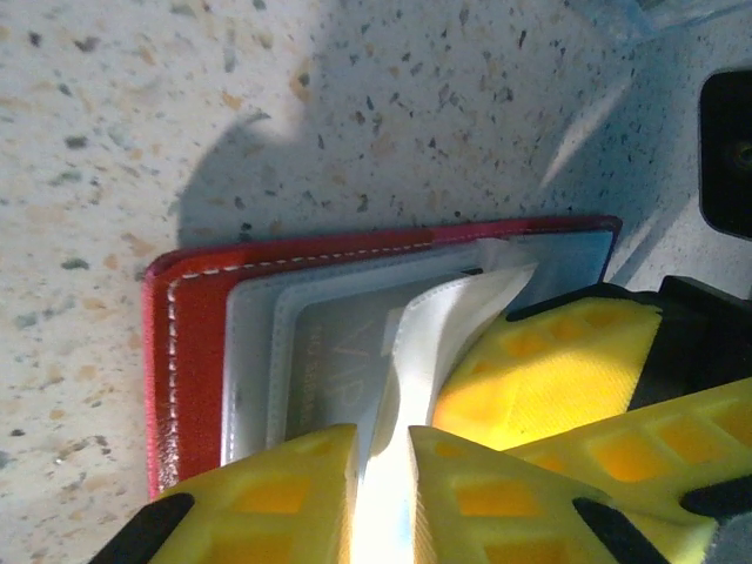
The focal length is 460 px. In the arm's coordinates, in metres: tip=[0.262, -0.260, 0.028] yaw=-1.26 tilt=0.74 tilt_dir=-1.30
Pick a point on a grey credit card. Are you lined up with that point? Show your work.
Grey credit card: pixel (335, 358)
Going straight down, the gripper lands at: (358, 428)
Offset right in the picture ~ -0.003 m
Offset up in the picture ~ 0.019 m
Picture right, in the arm's axes = (cos(yaw), sin(yaw)) = (cos(-1.26), sin(-1.26)) = (0.306, -0.952)
Picture up, in the arm's axes = (-sin(yaw), cos(yaw)) = (0.952, 0.306)
Move = offset right * picture right + offset up * picture up = -0.003 * (0.306, -0.952) + 0.019 * (0.952, 0.306) = (0.017, 0.009) m
New position = tip + move = (0.262, -0.260) + (0.017, 0.009) = (0.279, -0.251) m
Length of the move = sqrt(0.017**2 + 0.009**2) = 0.019 m
Lined up (within 0.02 m)? 0.019 < 0.02, so yes
